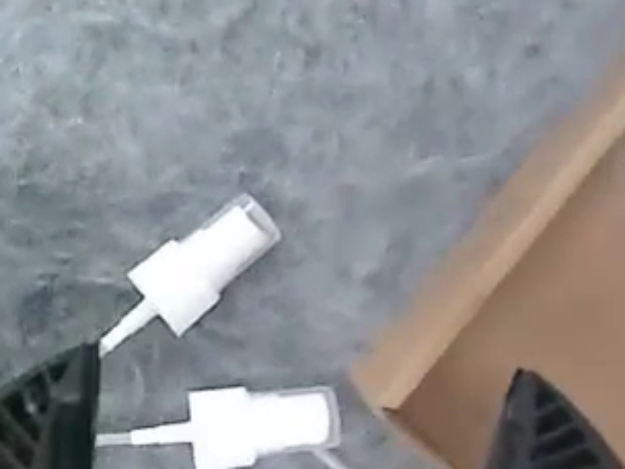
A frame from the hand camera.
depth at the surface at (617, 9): 11.0 inches
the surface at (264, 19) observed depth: 10.8 inches
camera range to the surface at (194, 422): 10.6 inches
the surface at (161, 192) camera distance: 10.6 inches
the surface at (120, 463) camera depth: 10.6 inches
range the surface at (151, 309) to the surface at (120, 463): 1.8 inches
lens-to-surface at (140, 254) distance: 10.6 inches
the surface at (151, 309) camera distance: 10.6 inches
